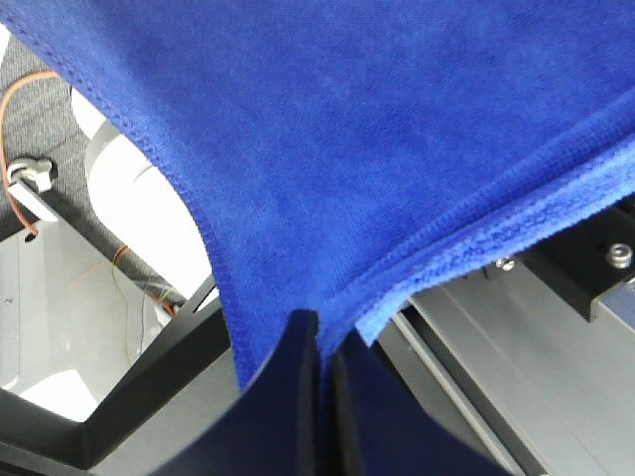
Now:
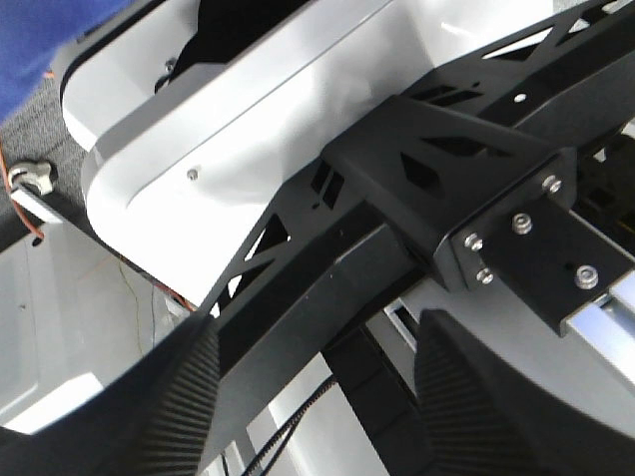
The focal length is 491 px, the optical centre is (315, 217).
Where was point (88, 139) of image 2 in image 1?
[95, 127]
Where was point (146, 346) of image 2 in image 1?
[133, 356]
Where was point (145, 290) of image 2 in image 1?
[136, 298]
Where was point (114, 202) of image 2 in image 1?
[120, 176]
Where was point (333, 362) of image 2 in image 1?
hidden
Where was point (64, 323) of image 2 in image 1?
[51, 321]
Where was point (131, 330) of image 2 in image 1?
[119, 336]
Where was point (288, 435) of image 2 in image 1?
hidden
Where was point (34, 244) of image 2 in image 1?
[27, 240]
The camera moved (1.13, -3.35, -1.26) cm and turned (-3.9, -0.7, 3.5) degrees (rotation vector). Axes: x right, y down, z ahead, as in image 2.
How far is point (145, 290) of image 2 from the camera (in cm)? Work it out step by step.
Match in image 1: (136, 298)
Lens distortion: small
Without the rotation = (136, 298) rotated by (3.9, 0.7, -3.5) degrees = (149, 274)
Shift in y = 274 - 290 = -16 px
Pixels from centre = 274 - 217 = 57 px
Depth = (focal length * move down - pixels from centre * move ahead) / shift = (491 * (-3.35) - 57 * (-1.26)) / (-16) = (-1644.85 - (-71.82)) / (-16) = -1573.03 / (-16) = 98.3 cm
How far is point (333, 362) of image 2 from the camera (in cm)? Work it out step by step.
Match in image 1: hidden, so can't triangulate
Depth by eye ~ 35.7 cm
